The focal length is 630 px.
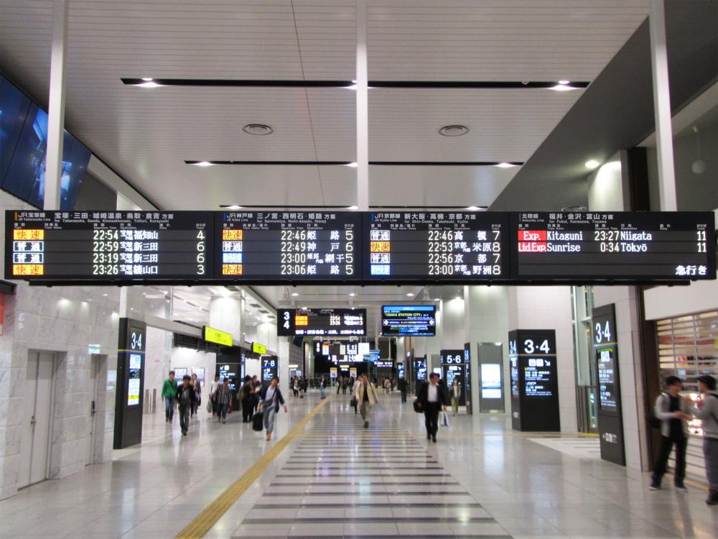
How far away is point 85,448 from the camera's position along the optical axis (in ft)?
33.9

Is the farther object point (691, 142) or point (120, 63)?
point (691, 142)

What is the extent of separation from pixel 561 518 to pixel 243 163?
743 centimetres

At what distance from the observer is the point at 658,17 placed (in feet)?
19.9

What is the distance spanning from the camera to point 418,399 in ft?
45.4

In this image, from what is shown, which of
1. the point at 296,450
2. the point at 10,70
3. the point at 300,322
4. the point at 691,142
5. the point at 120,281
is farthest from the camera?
the point at 300,322

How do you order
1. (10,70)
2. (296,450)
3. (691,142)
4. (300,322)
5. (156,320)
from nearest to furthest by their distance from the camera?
(10,70) → (691,142) → (296,450) → (156,320) → (300,322)

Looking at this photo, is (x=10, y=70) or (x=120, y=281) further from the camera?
(x=10, y=70)

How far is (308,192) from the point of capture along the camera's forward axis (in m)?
12.7

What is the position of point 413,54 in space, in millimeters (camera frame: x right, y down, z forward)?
(619, -2415, 7090)

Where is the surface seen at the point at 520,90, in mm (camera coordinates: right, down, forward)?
(2055, -2265, 7988)

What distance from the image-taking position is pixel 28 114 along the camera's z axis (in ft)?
26.0

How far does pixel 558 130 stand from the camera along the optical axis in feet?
31.8

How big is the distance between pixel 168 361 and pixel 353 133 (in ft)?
67.3

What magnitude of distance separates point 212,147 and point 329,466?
5.53 m

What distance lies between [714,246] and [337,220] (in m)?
3.66

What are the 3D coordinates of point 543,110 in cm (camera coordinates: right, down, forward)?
(255, -219, 868)

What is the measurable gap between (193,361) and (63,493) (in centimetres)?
2396

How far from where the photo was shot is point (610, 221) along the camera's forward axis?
620cm

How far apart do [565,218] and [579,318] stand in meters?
12.3

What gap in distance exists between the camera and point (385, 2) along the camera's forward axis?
6.11m

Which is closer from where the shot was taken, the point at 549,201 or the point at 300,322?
the point at 549,201

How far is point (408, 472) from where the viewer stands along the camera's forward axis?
31.9 ft
